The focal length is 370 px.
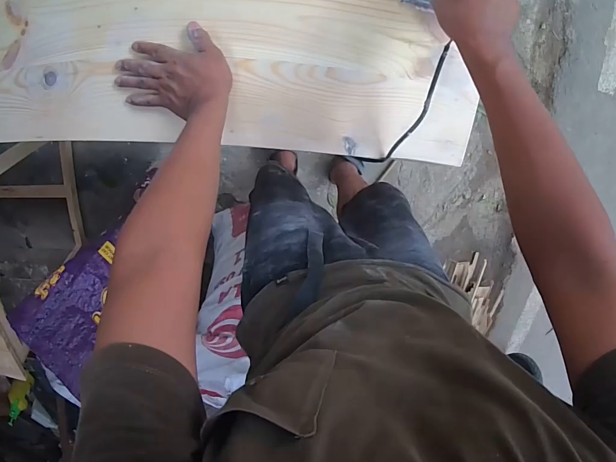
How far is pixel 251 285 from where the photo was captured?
554 millimetres

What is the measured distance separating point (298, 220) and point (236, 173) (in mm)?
743

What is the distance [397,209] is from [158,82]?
542mm

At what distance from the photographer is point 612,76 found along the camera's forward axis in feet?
3.649

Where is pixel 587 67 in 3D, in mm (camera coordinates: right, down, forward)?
(1131, -713, 1123)

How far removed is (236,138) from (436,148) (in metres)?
0.313

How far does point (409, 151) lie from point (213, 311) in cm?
72.2

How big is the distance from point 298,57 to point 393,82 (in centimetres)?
14.6

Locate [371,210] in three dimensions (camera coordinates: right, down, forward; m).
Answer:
(0.136, -0.043, 0.788)

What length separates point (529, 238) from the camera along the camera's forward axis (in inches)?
11.42

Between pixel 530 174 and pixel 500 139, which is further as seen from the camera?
pixel 500 139

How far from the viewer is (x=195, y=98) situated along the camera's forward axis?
457 mm

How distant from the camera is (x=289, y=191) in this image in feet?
2.495

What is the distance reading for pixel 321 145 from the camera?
1.819 feet

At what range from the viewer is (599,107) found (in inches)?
47.05

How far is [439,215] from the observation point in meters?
1.450

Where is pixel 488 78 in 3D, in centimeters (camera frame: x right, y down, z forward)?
(16.7, -15.0, 30.6)

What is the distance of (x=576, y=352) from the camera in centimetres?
22.1

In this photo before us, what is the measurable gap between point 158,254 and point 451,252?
1448mm
